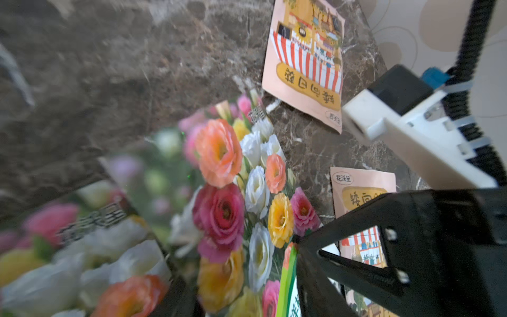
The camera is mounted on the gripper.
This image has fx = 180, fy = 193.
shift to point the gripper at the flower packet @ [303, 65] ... right by 2.3 inches and up by 3.4 inches
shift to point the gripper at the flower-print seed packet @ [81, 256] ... left by 3.2 inches and up by 0.4 inches
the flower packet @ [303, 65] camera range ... 7.7 inches
